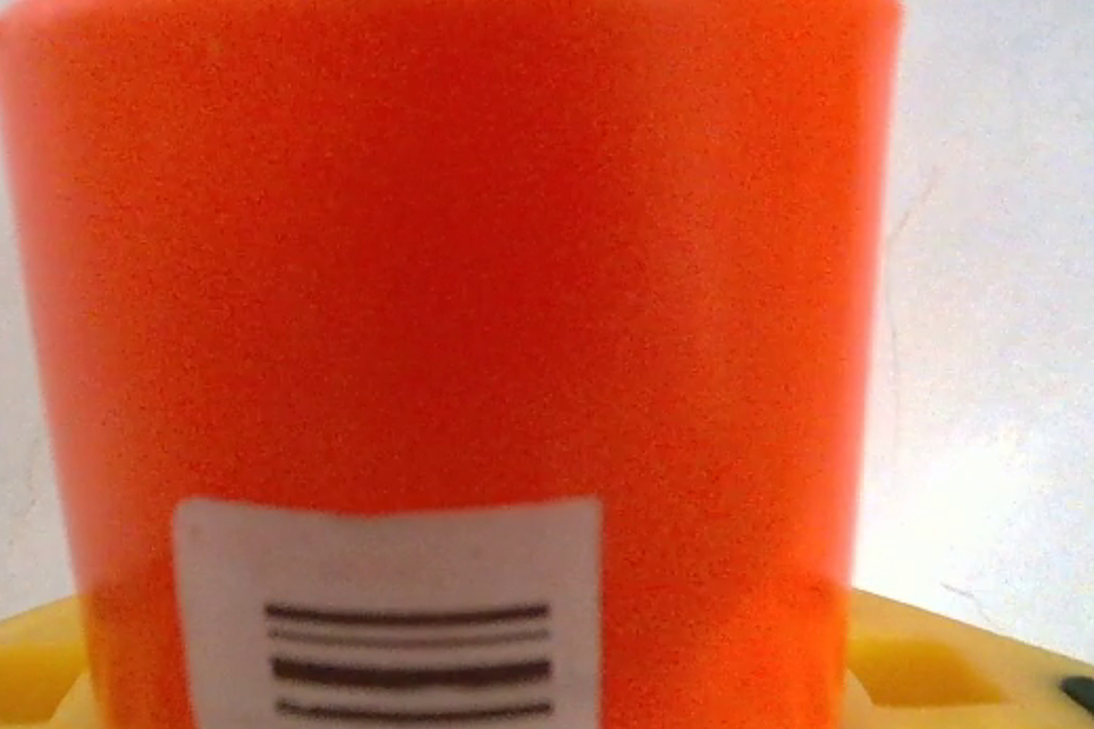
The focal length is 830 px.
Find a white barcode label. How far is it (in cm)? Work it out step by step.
Position in the image: (382, 654)
Endpoints: (186, 647), (599, 647)
Span in the image = 599 − 186 = 413 px
Actual span ≈ 2.6 cm
Distance = focal length × actual span / span in the image = 830 × 2.6 / 413 = 5.2 cm
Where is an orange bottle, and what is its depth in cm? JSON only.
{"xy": [443, 116], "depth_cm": 4.4}
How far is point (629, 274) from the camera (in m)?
0.046
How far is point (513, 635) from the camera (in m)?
0.049
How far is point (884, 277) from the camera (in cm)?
15.8
